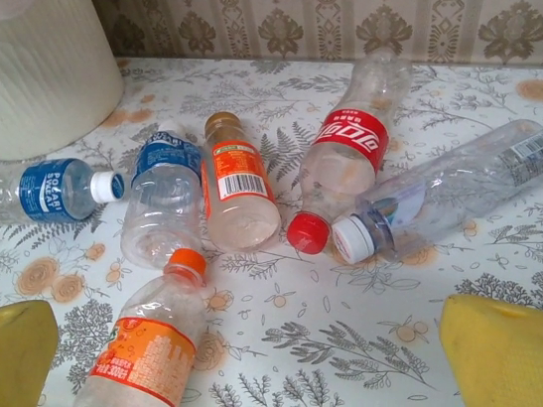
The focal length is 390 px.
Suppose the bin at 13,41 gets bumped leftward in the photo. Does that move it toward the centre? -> No.
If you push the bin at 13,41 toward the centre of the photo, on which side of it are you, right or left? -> Left.
